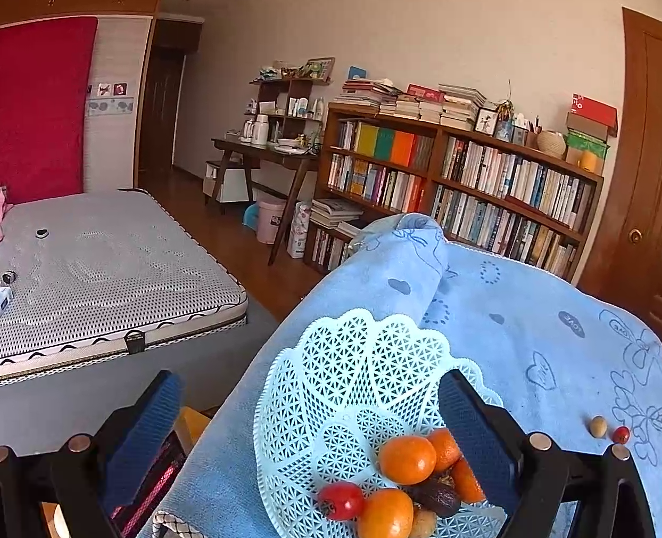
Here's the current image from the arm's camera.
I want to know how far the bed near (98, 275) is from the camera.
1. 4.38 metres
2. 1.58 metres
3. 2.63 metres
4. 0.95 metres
4. 0.95 metres
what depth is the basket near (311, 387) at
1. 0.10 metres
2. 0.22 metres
2. 0.22 metres
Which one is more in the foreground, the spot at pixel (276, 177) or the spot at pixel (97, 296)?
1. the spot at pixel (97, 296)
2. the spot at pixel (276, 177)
1. the spot at pixel (97, 296)
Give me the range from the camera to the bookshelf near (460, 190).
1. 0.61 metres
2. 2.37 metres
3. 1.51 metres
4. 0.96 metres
3. 1.51 metres
